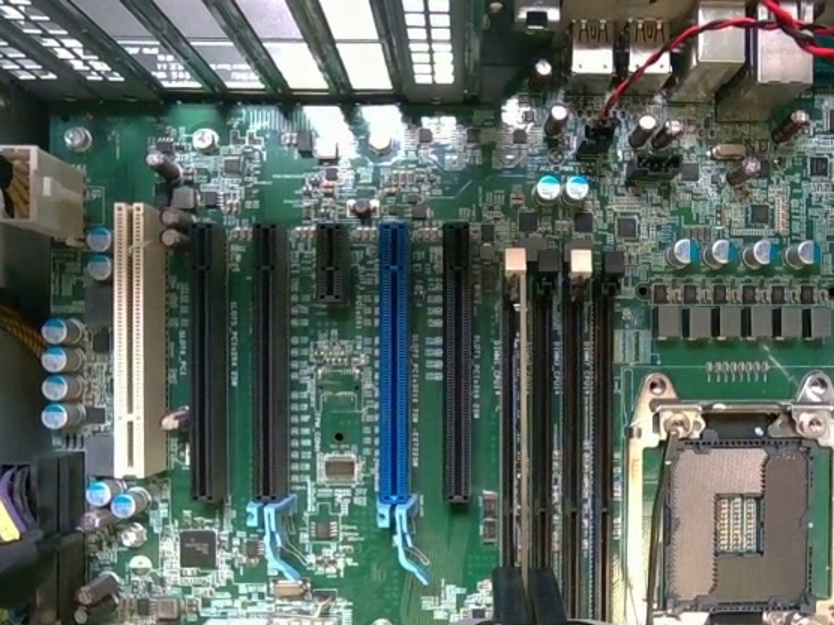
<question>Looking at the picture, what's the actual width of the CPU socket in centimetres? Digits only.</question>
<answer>4.8</answer>
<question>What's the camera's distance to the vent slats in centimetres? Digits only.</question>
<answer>16.2</answer>
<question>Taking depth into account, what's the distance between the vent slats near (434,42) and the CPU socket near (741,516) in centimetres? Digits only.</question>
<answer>17.9</answer>
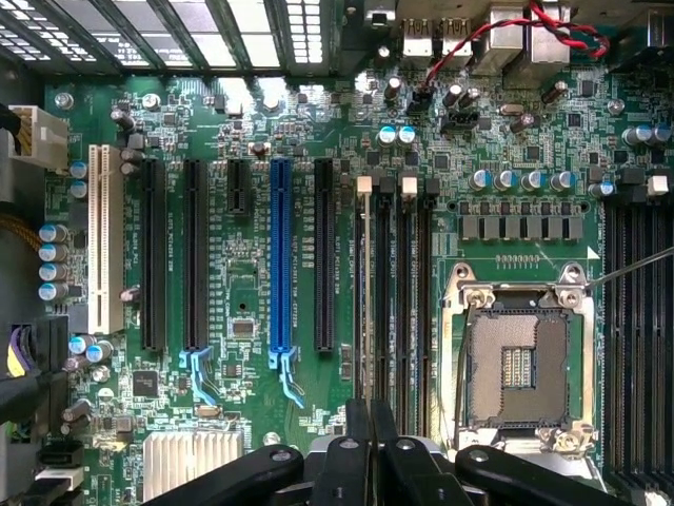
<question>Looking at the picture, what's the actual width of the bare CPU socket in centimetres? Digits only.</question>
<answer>4.8</answer>
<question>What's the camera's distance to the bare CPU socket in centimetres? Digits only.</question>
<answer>20.4</answer>
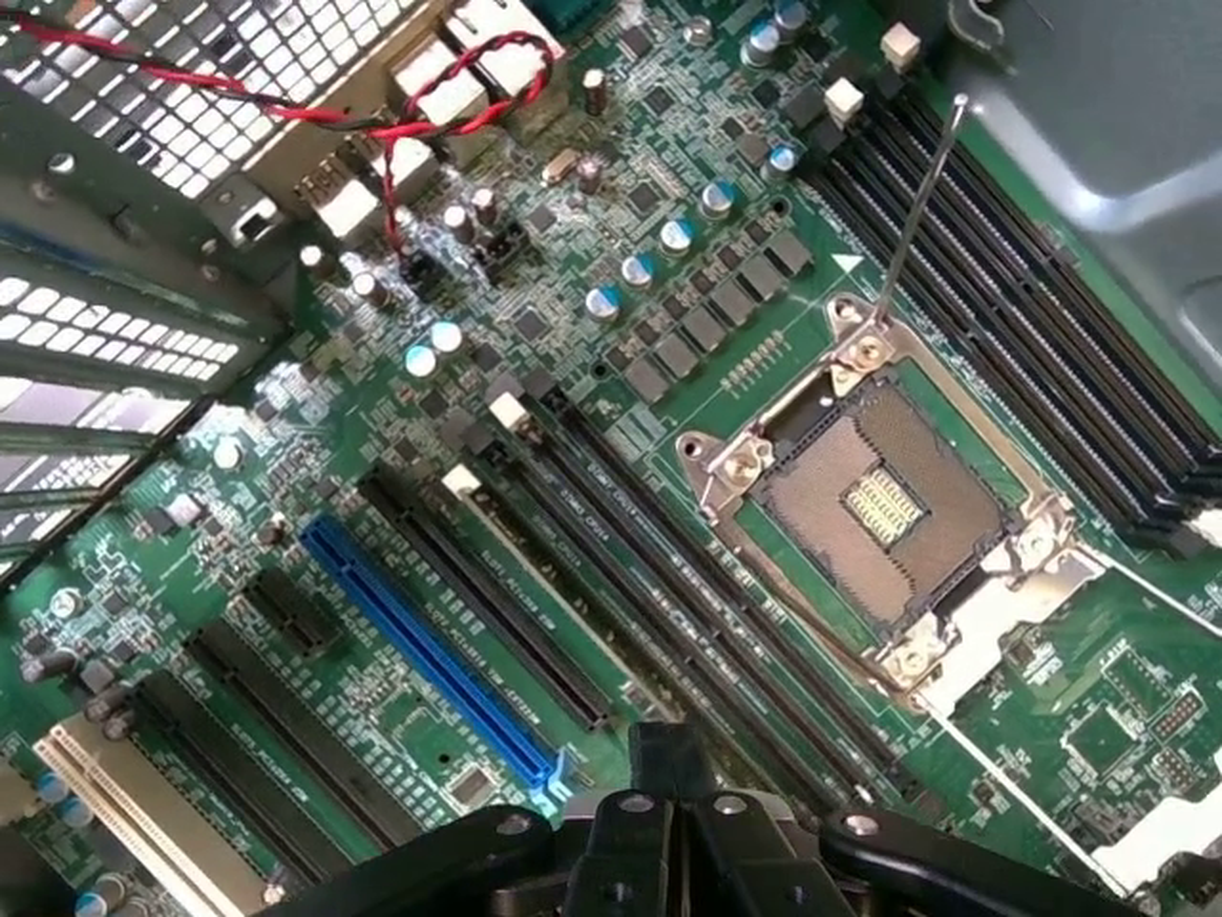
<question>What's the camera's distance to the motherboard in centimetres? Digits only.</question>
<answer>19.8</answer>
